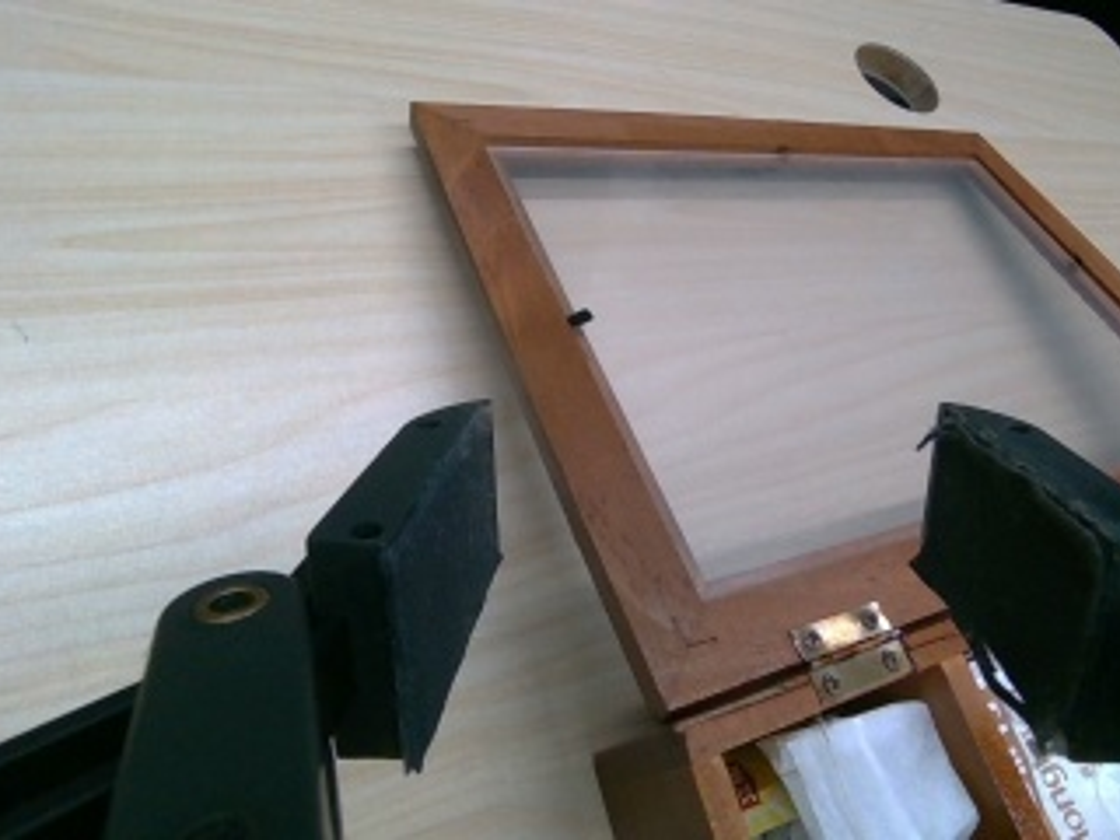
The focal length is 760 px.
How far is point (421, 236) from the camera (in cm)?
22.7
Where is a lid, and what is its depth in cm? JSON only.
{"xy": [768, 285], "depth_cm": 27.2}
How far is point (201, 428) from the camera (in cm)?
17.7
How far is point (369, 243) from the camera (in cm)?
21.9
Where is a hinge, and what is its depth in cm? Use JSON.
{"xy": [855, 652], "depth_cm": 15.4}
